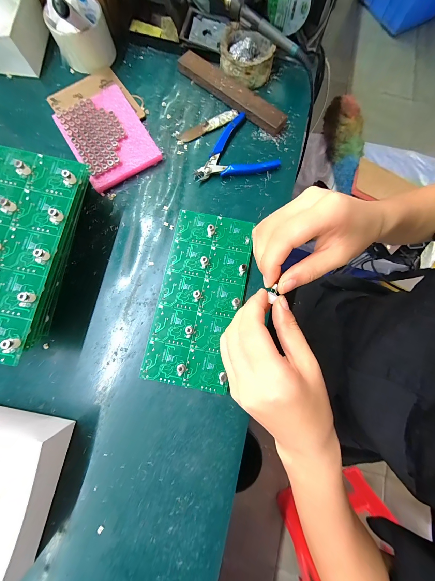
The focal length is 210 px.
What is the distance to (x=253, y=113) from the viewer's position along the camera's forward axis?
322 millimetres

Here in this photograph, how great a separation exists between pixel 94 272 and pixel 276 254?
0.25 meters

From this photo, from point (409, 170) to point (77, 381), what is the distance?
3.712 ft

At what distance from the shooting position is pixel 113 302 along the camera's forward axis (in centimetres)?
27.9

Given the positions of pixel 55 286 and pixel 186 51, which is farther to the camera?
pixel 186 51

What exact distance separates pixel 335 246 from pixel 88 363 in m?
0.30

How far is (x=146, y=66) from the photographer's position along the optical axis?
0.36 m

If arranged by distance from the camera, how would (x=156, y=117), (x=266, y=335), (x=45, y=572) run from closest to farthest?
(x=266, y=335) < (x=45, y=572) < (x=156, y=117)

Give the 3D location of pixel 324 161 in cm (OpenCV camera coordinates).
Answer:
(37.9, -45.6, 74.9)

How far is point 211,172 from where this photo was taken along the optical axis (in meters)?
0.31

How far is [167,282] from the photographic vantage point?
0.28m

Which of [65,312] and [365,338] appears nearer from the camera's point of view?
[65,312]

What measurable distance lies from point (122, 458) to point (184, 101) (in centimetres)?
51.6

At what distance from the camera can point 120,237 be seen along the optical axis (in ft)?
0.97

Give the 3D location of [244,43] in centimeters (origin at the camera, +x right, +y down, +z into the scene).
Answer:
(4.2, -38.4, 33.0)

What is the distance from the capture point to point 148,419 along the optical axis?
0.841ft

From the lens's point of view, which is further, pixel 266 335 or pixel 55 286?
pixel 55 286

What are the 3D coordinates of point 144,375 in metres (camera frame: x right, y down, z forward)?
(-0.087, 0.102, 0.255)

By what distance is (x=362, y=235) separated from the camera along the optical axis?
0.556 feet

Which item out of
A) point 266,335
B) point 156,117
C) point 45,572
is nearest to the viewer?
point 266,335

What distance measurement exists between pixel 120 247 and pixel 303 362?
0.27 meters

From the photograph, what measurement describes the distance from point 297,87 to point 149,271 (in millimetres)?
396

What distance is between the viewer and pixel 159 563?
0.23 metres
